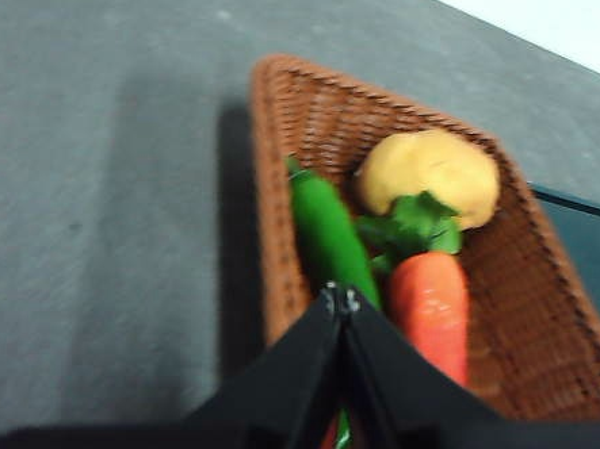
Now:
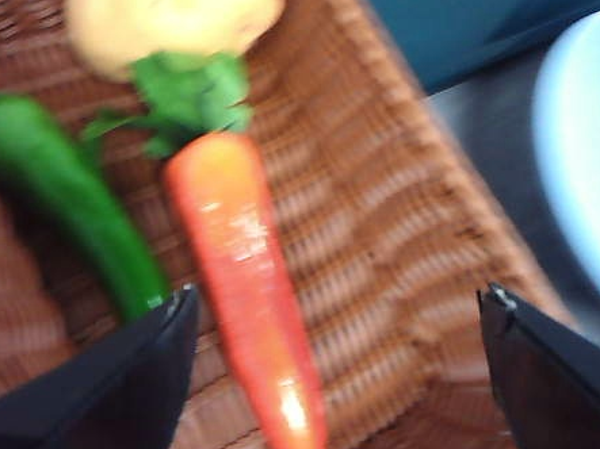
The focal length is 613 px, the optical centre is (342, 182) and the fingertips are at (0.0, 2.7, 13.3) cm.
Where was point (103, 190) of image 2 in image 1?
[362, 252]
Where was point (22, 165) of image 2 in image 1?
[317, 217]
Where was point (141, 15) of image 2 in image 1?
[423, 169]
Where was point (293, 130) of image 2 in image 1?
[474, 304]
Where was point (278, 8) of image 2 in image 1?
[489, 216]
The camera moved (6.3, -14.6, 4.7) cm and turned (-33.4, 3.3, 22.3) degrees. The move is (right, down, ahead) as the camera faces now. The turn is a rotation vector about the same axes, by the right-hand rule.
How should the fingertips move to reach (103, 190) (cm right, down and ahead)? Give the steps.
Same point in image 1: (362, 252)
Lens distortion: small
With the camera's turn undone = (362, 252) rotated by (33.4, -3.3, -22.3) degrees = (279, -126)
Disparity in y = -126 - 190 = -316 px
Pixels from centre = -126 - 182 = -308 px
Depth = (focal length * move down - pixels from centre * move ahead) / disparity = (613 * (-14.6) - (-308) * 4.7) / (-316) = (-8949.8 - (-1447.6)) / (-316) = -7502.2 / (-316) = 23.7 cm
Right of the camera = (x - centre x) * depth / focal length = (103 - 342) * 23.7 / 613 = -9.2 cm
Down from the camera = (y - centre y) * depth / focal length = (190 - 182) * 23.7 / 613 = 0.3 cm
Offset = (right, down, depth) - fingertips = (-9.2, 0.3, 23.7) - (0.0, 2.7, 13.3) = (-9.2, -2.4, 10.4) cm
Between the fingers? no
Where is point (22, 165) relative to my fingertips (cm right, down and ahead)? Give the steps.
Same point in image 1: (317, 217)
Lens distortion: small
With the camera's turn undone = (317, 217) rotated by (33.4, -3.3, -22.3) degrees = (215, -147)
Disparity in y = -147 - 165 = -312 px
Pixels from centre = -147 - 182 = -329 px
Depth = (focal length * move down - pixels from centre * move ahead) / disparity = (613 * (-14.6) - (-329) * 4.7) / (-312) = (-8949.8 - (-1546.3)) / (-312) = -7403.5 / (-312) = 23.7 cm
Right of the camera: about -12.2 cm
Down from the camera: about -0.6 cm
Offset = (right, down, depth) - fingertips = (-12.2, -0.6, 23.7) - (0.0, 2.7, 13.3) = (-12.2, -3.3, 10.4) cm
Between the fingers? no
